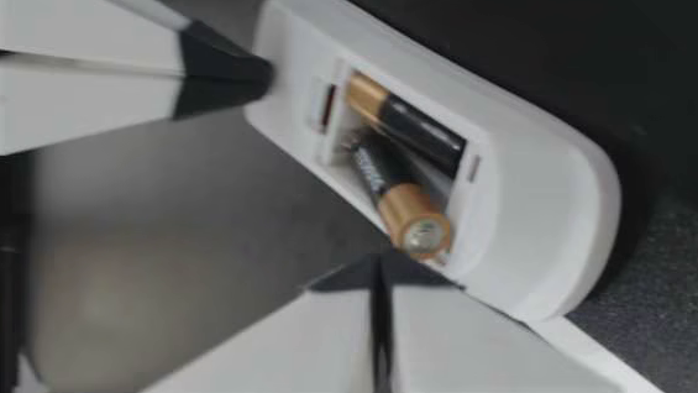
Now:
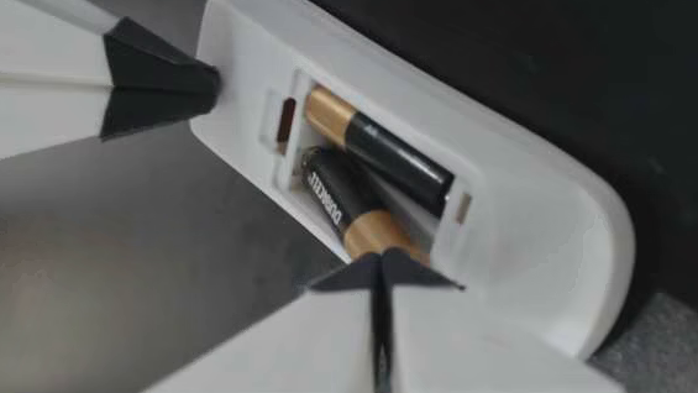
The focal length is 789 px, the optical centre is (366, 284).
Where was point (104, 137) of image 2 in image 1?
[174, 120]
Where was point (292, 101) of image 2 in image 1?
[334, 87]
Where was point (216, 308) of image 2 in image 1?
[266, 284]
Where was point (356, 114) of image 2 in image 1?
[387, 94]
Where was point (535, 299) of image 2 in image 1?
[535, 247]
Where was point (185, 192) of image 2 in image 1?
[242, 180]
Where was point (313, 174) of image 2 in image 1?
[354, 154]
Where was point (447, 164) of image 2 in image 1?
[461, 132]
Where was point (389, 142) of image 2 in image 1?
[414, 117]
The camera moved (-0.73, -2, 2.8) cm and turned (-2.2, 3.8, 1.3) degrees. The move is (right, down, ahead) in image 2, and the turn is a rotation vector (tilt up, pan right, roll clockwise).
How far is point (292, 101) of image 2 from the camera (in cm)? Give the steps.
In image 1: (334, 87)
Lens distortion: small
Without the rotation = (334, 87) rotated by (2.2, -3.8, -1.3) degrees = (276, 55)
Parallax in y = 55 - 101 = -46 px
Pixels from centre = 55 - 284 = -229 px
Depth = (focal length * move down - pixels from centre * move ahead) / parallax = (789 * (-2) - (-229) * 2.8) / (-46) = (-1578 - (-641.2)) / (-46) = -936.8 / (-46) = 20.4 cm
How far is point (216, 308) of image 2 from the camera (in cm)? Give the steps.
In image 1: (266, 284)
Lens distortion: small
Without the rotation = (266, 284) rotated by (2.2, -3.8, -1.3) degrees = (212, 256)
Parallax in y = 256 - 308 = -52 px
Pixels from centre = 256 - 284 = -28 px
Depth = (focal length * move down - pixels from centre * move ahead) / parallax = (789 * (-2) - (-28) * 2.8) / (-52) = (-1578 - (-78.4)) / (-52) = -1499.6 / (-52) = 28.8 cm
